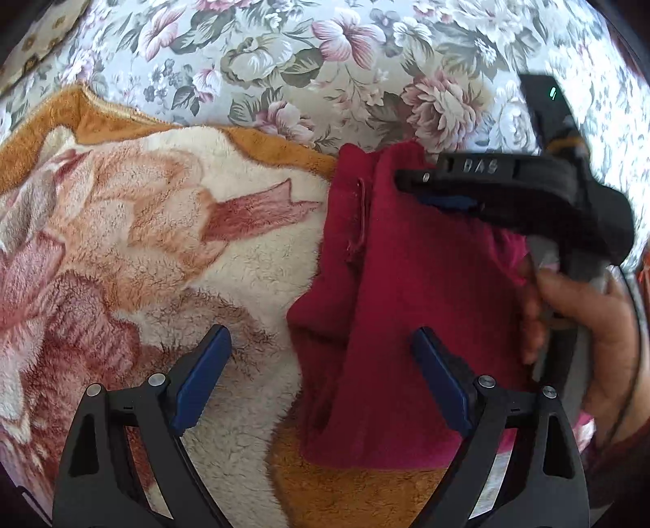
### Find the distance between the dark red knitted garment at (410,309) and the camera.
5.0 inches

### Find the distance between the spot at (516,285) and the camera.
6.0 inches

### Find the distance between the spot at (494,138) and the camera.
7.4 inches

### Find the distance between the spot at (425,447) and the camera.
3.7 inches

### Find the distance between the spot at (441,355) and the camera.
3.5 inches

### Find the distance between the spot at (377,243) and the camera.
5.4 inches

